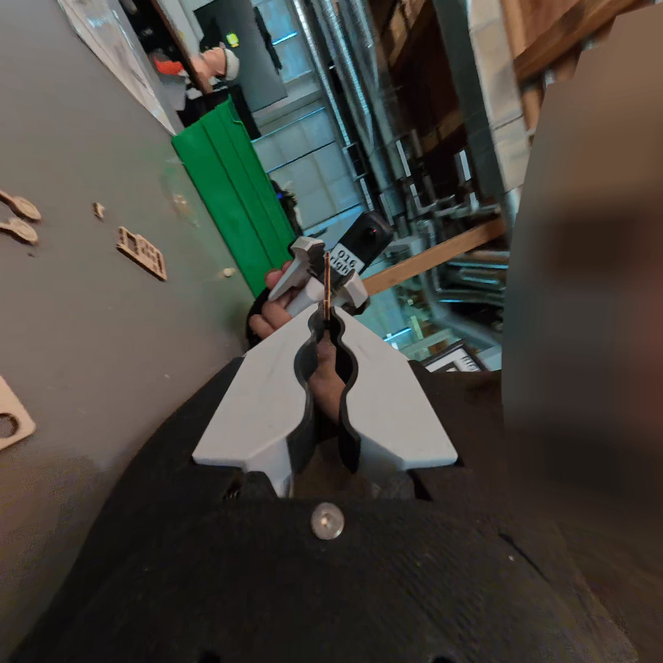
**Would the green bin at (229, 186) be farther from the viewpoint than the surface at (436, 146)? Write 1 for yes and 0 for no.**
0

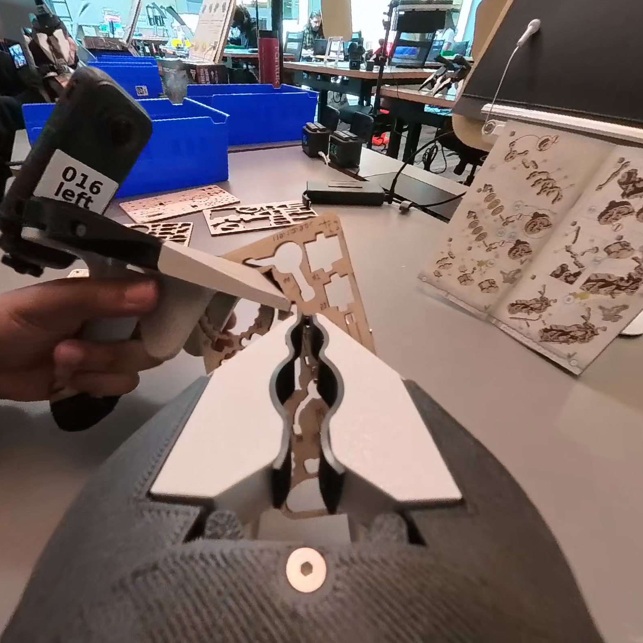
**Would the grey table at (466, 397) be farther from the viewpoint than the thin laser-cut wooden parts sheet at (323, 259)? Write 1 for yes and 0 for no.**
1

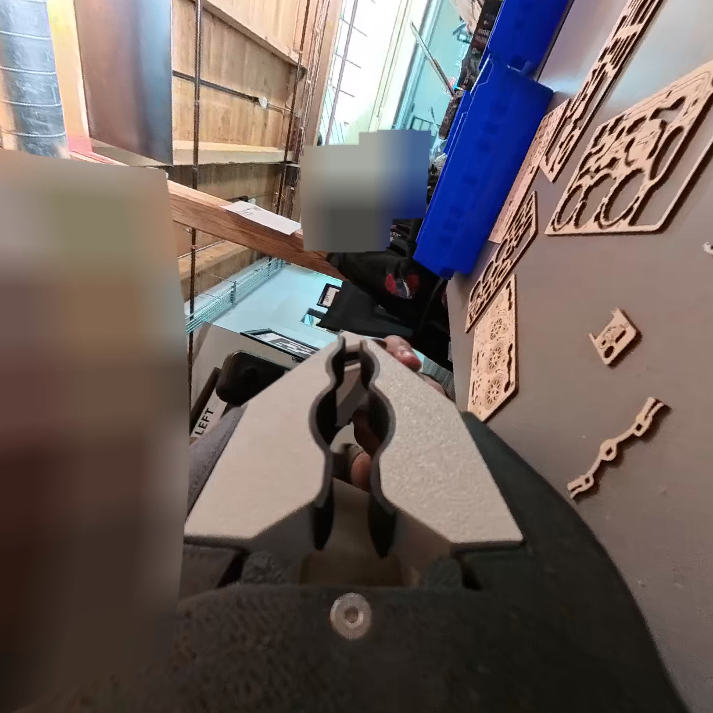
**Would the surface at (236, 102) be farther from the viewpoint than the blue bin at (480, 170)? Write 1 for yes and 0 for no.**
1

